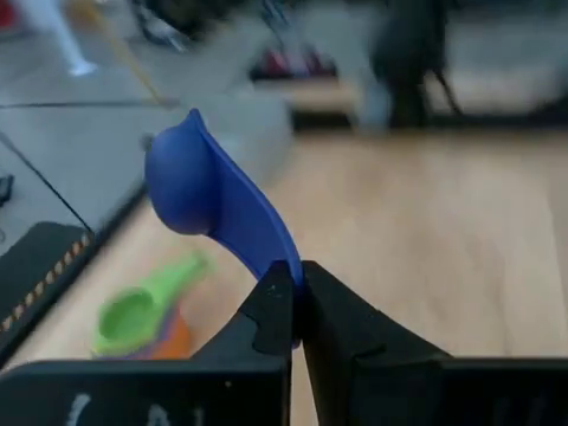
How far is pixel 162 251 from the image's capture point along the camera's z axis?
19.89 inches

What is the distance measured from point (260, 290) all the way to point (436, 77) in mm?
553

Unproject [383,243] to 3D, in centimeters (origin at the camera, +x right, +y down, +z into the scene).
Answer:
(11.4, 3.5, 44.9)

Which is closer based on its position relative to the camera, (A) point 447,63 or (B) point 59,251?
(A) point 447,63

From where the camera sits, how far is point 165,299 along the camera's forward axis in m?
0.349

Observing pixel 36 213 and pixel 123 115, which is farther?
pixel 123 115

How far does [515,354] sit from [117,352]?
33.8 centimetres

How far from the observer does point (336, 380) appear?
69 millimetres

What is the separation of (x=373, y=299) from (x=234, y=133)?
40.2cm

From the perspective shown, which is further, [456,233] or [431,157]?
[431,157]

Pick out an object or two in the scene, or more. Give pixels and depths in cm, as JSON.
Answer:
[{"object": "dark blue measuring cup", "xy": [202, 194], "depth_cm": 12.8}]

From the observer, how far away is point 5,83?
4523 millimetres

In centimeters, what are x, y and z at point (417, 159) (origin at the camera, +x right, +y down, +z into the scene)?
(18.8, -7.6, 55.7)

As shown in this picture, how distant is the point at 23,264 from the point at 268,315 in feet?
7.359

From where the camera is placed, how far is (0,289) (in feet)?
5.714

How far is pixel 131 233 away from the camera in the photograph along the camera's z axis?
54.6 centimetres

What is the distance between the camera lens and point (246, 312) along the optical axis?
0.073 m

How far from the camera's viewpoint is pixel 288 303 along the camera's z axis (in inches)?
3.07
